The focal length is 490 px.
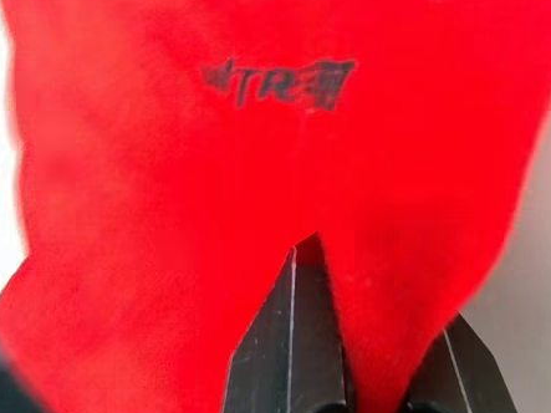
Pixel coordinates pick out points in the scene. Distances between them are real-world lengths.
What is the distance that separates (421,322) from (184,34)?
9.4 cm

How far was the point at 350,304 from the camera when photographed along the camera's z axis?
0.213 ft

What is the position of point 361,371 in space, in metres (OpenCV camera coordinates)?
(0.011, 0.020, 0.060)

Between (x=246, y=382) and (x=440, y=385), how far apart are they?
0.077 feet

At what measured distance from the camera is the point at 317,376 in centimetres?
5.7

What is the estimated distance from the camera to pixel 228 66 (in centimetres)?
11.5

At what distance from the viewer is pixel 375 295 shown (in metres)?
0.065

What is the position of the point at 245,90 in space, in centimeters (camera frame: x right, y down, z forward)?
(-0.7, -2.6, 11.1)

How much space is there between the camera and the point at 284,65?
0.102 meters

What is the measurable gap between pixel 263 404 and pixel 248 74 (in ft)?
0.248

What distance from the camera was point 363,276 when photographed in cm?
6.7

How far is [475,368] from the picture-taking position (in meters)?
0.060

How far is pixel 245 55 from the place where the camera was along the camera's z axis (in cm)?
11.1

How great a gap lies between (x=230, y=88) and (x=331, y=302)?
6.6 centimetres

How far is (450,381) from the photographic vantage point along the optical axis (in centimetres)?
5.8

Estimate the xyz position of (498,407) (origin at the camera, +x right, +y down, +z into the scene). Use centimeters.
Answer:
(2.7, 2.4, 5.6)
